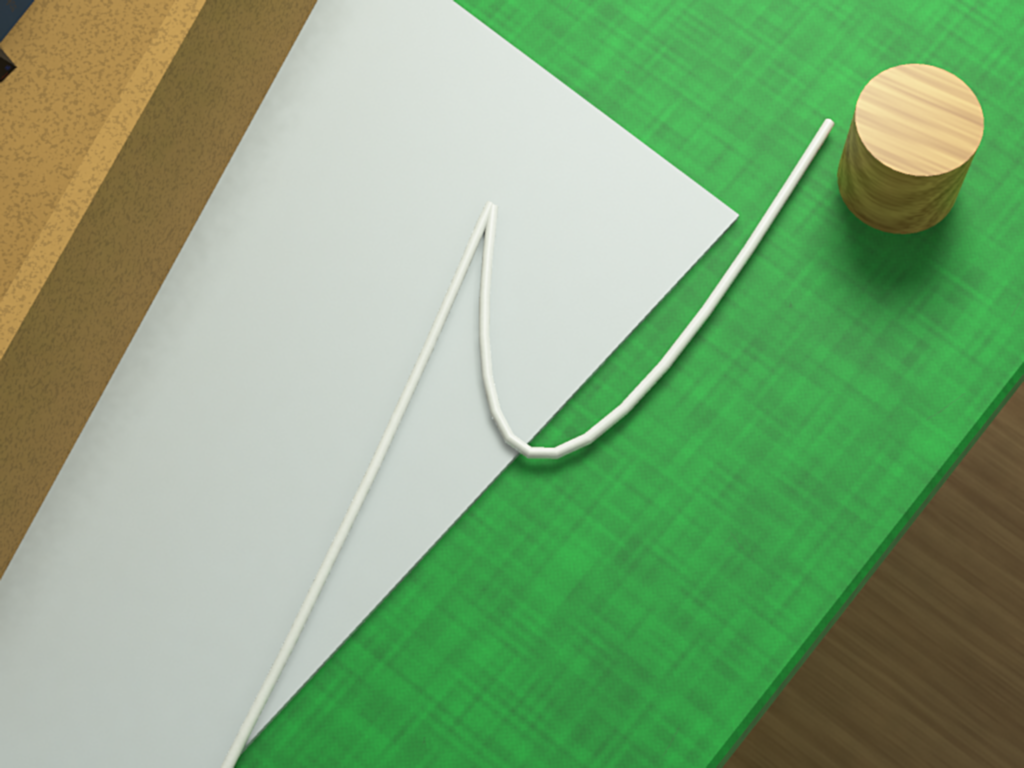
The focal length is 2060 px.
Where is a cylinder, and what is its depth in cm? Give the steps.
Location: (909, 148)
Endpoints: (882, 230), (936, 67)
Span in the image = sqrt((936 - 882)^2 + (230 - 67)^2) = 172 px
Physical span ≈ 5.0 cm
Depth = focal length * physical span / span in the image = 2060 * 5.0 / 172 = 59.9 cm
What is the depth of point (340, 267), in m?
0.596
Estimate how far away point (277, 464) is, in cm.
57.3
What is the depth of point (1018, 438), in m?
1.303
